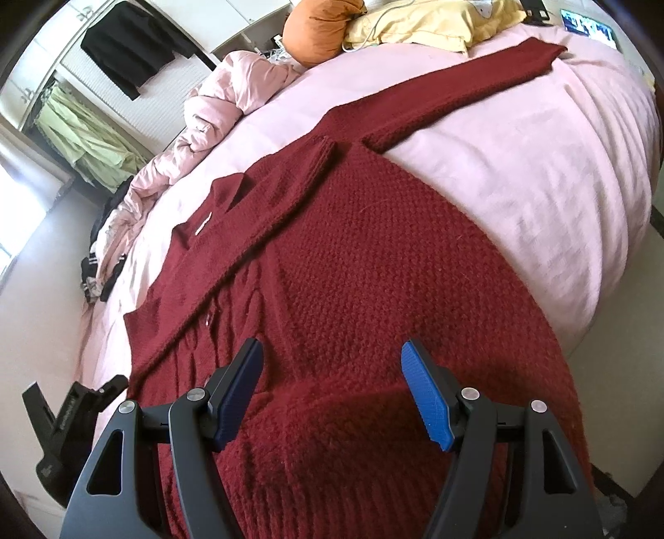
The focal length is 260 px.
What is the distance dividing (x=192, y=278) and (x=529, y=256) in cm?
38.5

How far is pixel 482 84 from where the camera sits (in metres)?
0.209

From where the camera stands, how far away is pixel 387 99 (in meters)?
0.288

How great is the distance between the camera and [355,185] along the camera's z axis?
0.785 feet

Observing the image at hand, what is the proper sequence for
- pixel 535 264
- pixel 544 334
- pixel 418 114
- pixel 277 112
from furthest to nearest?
pixel 277 112 → pixel 418 114 → pixel 535 264 → pixel 544 334

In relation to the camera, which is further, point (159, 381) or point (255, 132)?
point (255, 132)

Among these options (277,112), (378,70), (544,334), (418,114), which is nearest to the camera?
(544,334)

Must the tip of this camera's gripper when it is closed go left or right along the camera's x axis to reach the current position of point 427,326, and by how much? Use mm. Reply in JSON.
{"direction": "right", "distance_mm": 57}

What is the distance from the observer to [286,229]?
26.6 cm

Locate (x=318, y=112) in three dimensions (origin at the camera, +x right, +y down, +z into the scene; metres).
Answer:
(-0.022, -0.319, 0.416)

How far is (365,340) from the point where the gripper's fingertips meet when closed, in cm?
3.6

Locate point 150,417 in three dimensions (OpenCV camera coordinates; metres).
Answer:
(-0.062, 0.048, 0.061)

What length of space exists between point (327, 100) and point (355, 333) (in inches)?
18.76

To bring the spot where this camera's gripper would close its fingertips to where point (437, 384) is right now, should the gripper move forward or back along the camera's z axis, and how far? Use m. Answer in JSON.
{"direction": "back", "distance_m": 0.052}

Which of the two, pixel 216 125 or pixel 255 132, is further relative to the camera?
pixel 216 125

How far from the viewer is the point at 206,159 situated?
0.713 m

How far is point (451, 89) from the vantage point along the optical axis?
231 mm

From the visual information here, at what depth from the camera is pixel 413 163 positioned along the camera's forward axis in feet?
0.717

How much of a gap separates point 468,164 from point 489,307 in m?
0.133

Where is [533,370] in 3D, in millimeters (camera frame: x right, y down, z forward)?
(108, 50, 96)

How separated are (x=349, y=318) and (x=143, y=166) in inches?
66.82

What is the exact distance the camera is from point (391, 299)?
16.3 centimetres

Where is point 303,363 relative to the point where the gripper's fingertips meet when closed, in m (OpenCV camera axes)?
(-0.019, 0.022, 0.036)

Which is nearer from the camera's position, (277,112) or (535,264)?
(535,264)

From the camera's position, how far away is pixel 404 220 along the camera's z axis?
7.45 inches

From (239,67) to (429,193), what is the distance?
844 mm

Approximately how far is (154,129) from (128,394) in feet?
5.411
